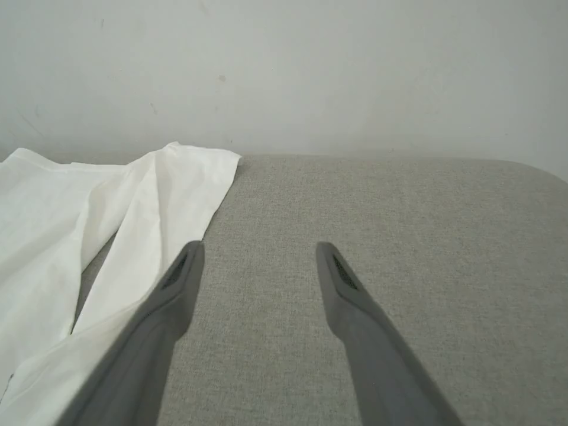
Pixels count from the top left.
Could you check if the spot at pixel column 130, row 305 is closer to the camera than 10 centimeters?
No

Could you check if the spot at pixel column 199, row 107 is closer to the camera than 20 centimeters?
No

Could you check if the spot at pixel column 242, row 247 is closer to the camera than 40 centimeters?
Yes

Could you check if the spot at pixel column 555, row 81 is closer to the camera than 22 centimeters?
No

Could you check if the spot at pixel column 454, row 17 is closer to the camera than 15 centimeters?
No

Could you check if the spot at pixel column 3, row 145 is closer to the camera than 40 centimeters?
No

